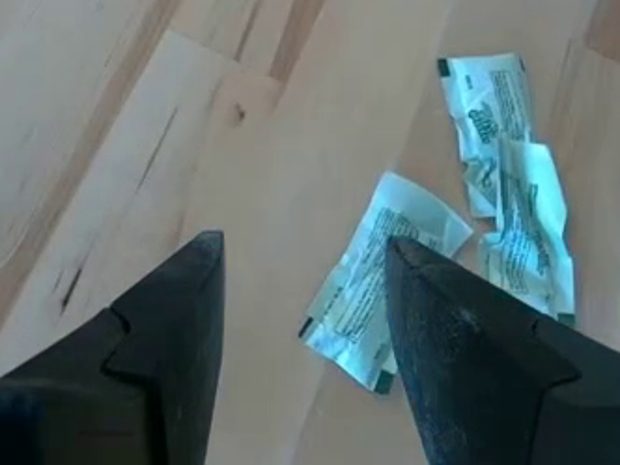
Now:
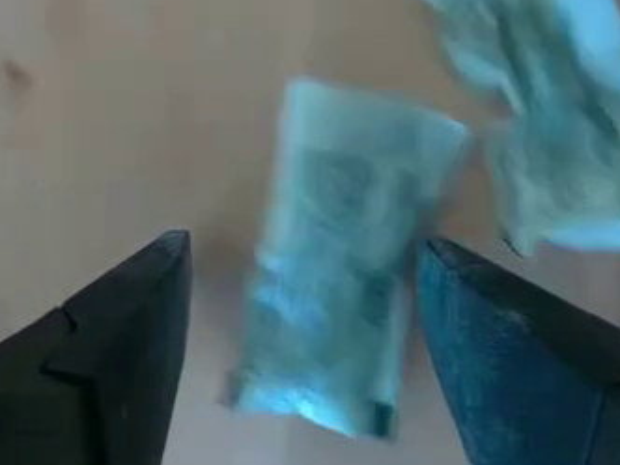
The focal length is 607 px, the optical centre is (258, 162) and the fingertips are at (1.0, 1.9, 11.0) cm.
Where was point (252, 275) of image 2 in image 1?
[335, 266]
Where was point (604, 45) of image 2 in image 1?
[551, 210]
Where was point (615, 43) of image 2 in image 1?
[557, 211]
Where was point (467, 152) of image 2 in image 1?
[469, 244]
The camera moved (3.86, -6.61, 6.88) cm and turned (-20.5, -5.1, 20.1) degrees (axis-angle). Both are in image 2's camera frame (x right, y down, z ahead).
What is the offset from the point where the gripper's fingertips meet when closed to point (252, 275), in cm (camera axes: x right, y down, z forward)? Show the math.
Same point in image 1: (335, 266)
Lens distortion: small
With the camera's turn undone = (335, 266) rotated by (20.5, 5.1, -20.1) degrees = (385, 7)
Shift in y = 7 - 275 = -268 px
Pixels from centre = 7 - 162 = -155 px
Depth = (focal length × move down - pixels from centre × move ahead) / shift = (607 × (-6.61) - (-155) × 6.88) / (-268) = (-4012.27 - (-1066.4)) / (-268) = -2945.87 / (-268) = 11.0 cm
Right of the camera = (x - centre x) × depth / focal length = (252 - 258) × 11.0 / 607 = -0.1 cm
Down from the camera = (y - centre y) × depth / focal length = (275 - 162) × 11.0 / 607 = 2.0 cm
From the fingertips = (right, down, depth) - fingertips = (-0.1, 2.0, 11.0) - (1.0, 1.9, 11.0) = (-1.1, 0.1, 0.0) cm
Is that point where the fingertips would close? yes
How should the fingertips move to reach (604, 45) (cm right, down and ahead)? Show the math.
Same point in image 1: (551, 210)
Lens distortion: small
With the camera's turn undone = (551, 210) rotated by (20.5, 5.1, -20.1) degrees = (602, -141)
Shift in y = -141 - 45 = -186 px
Pixels from centre = -141 - 162 = -303 px
Depth = (focal length × move down - pixels from centre × move ahead) / shift = (607 × (-6.61) - (-303) × 6.88) / (-186) = (-4012.27 - (-2084.64)) / (-186) = -1927.63 / (-186) = 10.4 cm
Right of the camera = (x - centre x) × depth / focal length = (604 - 258) × 10.4 / 607 = 5.9 cm
Down from the camera = (y - centre y) × depth / focal length = (45 - 162) × 10.4 / 607 = -2.0 cm
From the fingertips = (right, down, depth) - fingertips = (5.9, -2.0, 10.4) - (1.0, 1.9, 11.0) = (4.9, -3.9, -0.6) cm
Is that point where the fingertips would close? no
